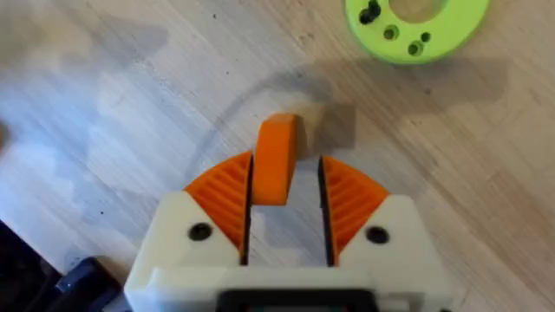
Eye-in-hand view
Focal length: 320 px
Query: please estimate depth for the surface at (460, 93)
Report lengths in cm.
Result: Around 22.8 cm
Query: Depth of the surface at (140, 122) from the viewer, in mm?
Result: Around 261 mm
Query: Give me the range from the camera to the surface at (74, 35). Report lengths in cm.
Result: Around 25.1 cm
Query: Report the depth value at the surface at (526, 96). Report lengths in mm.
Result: Around 224 mm
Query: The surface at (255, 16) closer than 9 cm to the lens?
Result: Nope
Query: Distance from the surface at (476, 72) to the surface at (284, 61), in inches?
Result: Around 5.4 in
